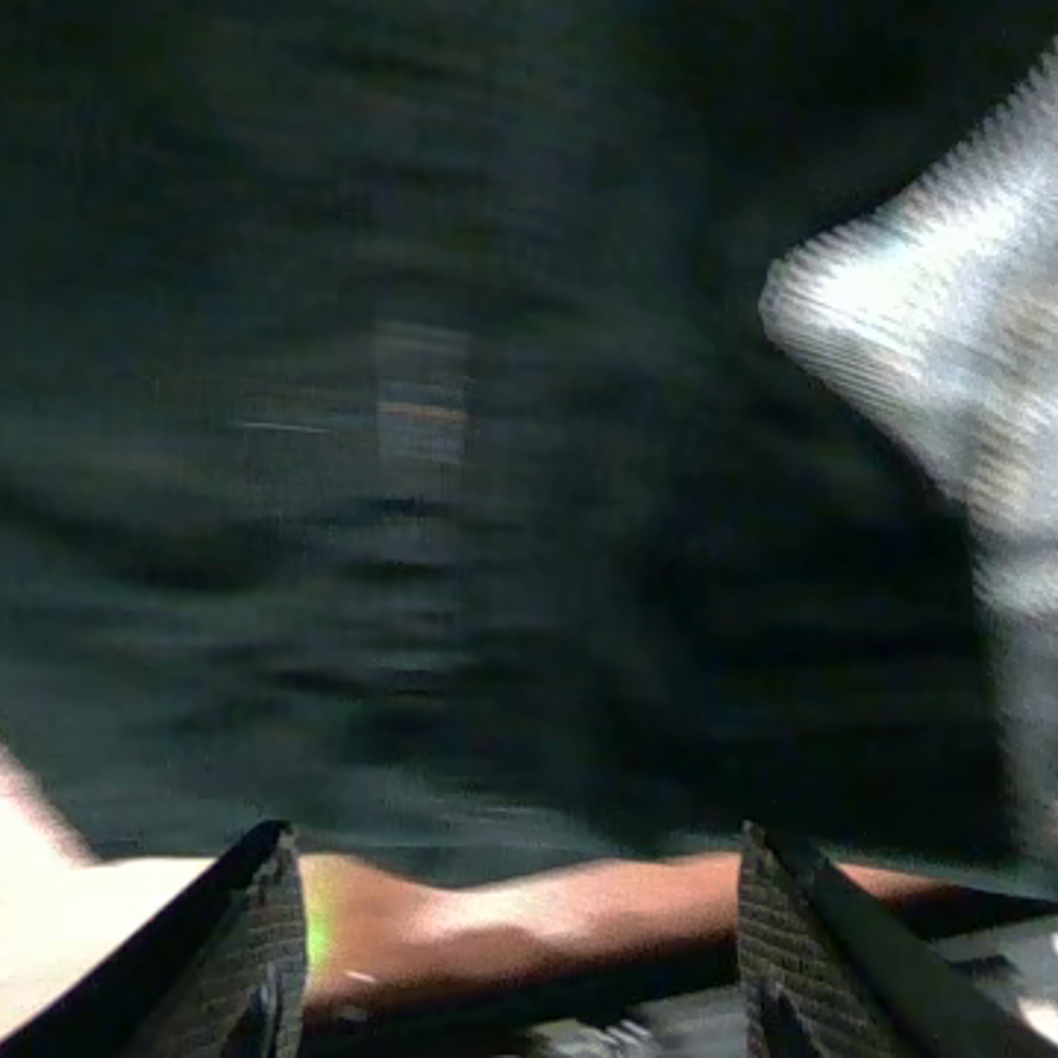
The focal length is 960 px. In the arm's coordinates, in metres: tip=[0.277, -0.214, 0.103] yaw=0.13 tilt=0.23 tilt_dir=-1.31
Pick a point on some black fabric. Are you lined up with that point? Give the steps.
Black fabric: at (204, 312)
Where the gripper would land: (512, 327)
Gap right in the picture ~ -0.058 m
Gap up in the picture ~ 0.004 m
Picture right, in the arm's axes = (cos(yaw), sin(yaw)) = (cos(0.13), sin(0.13)) = (0.992, 0.130)
Picture up, in the arm's axes = (-sin(yaw), cos(yaw)) = (-0.130, 0.992)
Move = gap right * picture right + gap up * picture up = -0.058 * (0.992, 0.130) + 0.004 * (-0.130, 0.992) = (-0.058, -0.004) m
Goal = tip + move = (0.277, -0.214) + (-0.058, -0.004) = (0.219, -0.218) m
Distance to move = sqrt((-0.058)**2 + (-0.004)**2) = 0.058 m
Lined up (within 0.02 m)? 0.058 >= 0.02, so no
